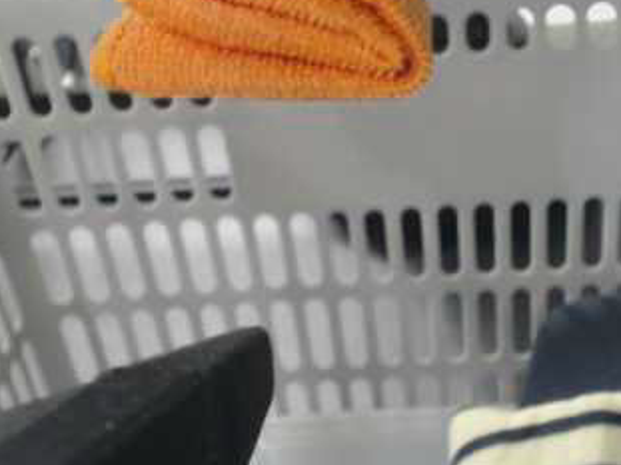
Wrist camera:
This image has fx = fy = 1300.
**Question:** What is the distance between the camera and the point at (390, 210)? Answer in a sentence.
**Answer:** The point at (390, 210) sits about 52.2 centimeters away.

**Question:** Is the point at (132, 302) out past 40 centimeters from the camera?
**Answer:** Yes

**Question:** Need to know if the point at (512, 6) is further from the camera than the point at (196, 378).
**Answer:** Yes

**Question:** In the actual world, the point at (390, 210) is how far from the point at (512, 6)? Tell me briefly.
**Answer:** Approximately 9.8 centimeters.

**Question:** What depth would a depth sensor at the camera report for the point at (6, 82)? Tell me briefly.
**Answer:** Around 50.6 centimeters.

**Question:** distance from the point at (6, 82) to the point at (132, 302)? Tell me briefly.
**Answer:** Approximately 10.8 centimeters.

